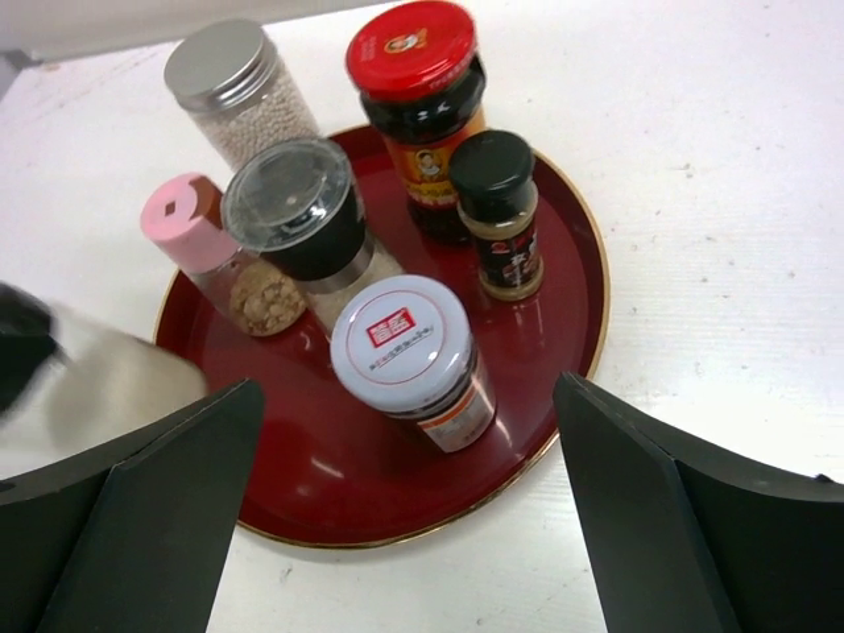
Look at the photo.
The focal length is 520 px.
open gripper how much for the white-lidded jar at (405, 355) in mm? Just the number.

58

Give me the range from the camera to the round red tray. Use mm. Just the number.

301

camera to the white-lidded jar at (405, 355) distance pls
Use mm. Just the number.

219

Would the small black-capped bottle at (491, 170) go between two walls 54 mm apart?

Yes

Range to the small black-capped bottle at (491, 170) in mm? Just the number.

240

